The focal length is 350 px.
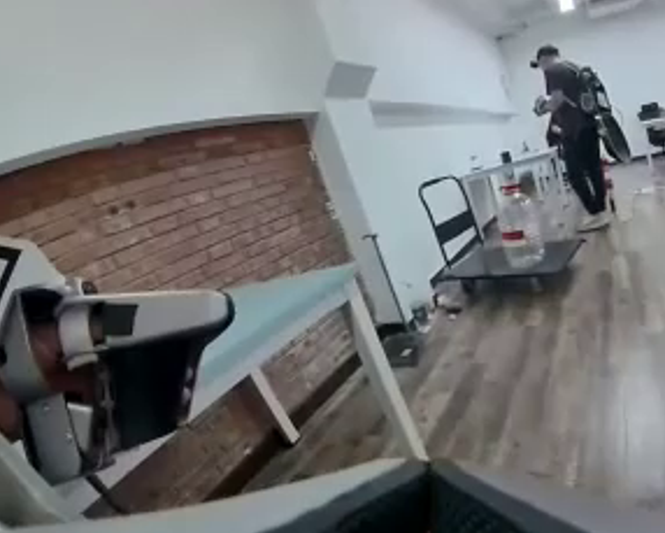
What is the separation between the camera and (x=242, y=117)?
1.62m

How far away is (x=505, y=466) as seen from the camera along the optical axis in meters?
0.91

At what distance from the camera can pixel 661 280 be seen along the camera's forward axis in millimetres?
1368

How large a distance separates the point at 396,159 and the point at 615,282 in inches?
73.11

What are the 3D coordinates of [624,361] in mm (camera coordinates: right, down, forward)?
(1119, 375, 1029)

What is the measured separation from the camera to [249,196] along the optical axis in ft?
5.66

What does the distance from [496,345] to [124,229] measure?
1.70 meters

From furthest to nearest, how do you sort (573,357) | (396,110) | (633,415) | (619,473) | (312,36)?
(396,110)
(312,36)
(573,357)
(633,415)
(619,473)

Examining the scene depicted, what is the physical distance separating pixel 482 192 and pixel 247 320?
400.7 centimetres

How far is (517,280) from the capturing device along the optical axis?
2.21m

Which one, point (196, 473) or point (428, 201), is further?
point (428, 201)

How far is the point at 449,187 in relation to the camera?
3.30 meters

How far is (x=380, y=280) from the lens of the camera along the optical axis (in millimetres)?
2109

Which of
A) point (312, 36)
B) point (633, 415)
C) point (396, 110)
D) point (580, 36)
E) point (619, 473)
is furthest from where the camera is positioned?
point (580, 36)

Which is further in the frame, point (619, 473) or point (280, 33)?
point (280, 33)

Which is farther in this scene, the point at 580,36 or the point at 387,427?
the point at 580,36

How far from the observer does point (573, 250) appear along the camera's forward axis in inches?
74.60

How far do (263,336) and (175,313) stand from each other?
1.636 feet

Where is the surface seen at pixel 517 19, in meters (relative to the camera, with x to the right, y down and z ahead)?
(2.817, -4.244, 4.678)

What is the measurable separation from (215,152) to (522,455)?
5.712ft

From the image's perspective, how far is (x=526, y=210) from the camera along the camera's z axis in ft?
6.13

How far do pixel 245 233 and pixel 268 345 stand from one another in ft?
3.39

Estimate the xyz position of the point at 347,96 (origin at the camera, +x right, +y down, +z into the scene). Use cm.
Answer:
(5.8, -103.5, 206.9)
